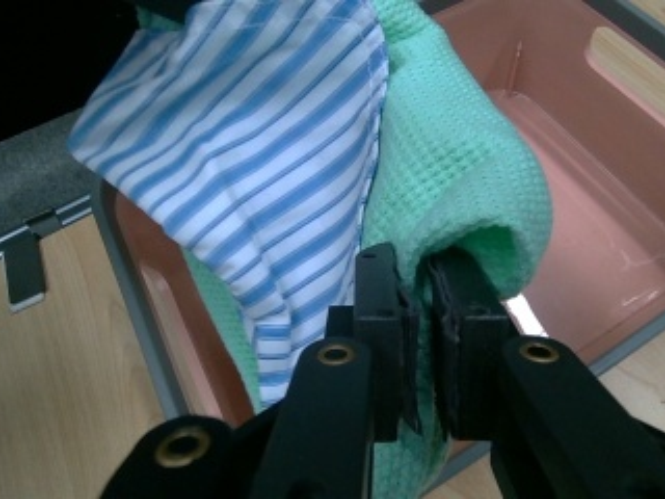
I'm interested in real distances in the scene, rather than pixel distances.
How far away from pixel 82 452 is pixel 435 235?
24.6 cm

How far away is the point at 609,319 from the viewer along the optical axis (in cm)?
22.8

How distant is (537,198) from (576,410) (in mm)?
43

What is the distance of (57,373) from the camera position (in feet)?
0.882

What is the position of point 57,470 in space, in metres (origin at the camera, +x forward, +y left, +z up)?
(0.244, 0.141, -0.114)

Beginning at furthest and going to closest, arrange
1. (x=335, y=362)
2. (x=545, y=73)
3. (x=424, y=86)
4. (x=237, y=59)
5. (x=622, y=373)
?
(x=545, y=73)
(x=622, y=373)
(x=237, y=59)
(x=424, y=86)
(x=335, y=362)

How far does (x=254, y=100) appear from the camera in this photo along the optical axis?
4.81 inches

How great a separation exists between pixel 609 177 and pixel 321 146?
0.229 metres

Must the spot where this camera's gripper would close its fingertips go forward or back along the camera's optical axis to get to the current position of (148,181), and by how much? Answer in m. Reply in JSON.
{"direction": "forward", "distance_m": 0.023}

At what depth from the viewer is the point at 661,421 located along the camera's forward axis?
0.679 feet

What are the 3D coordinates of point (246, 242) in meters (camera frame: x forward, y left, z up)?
(0.118, 0.022, 0.002)

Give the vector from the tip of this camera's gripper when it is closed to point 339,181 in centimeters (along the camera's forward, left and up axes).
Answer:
(0.3, 1.7, 2.3)

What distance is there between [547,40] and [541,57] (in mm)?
12

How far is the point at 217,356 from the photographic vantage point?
232 millimetres

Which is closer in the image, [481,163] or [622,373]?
[481,163]

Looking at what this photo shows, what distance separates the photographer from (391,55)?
0.113 metres

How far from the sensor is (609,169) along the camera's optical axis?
0.263m

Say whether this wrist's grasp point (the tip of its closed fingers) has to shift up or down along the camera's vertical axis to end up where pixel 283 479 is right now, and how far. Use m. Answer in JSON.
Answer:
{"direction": "down", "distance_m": 0.018}

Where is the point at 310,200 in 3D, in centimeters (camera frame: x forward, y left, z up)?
(11.8, 0.5, 1.3)

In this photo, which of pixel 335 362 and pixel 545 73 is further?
pixel 545 73

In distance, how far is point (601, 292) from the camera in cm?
23.6

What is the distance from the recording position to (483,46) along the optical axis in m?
0.276

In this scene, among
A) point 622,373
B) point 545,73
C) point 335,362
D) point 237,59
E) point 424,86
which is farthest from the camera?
point 545,73

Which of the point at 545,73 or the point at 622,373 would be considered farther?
the point at 545,73

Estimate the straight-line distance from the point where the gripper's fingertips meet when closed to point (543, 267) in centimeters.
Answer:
17.0

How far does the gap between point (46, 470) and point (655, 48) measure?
0.375 meters
